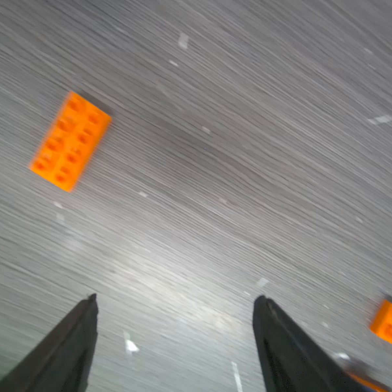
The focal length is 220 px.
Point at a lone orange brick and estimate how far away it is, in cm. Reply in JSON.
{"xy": [70, 141], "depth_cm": 16.2}
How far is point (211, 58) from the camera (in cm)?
17.7
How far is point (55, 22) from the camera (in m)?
0.164
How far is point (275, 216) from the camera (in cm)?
19.5
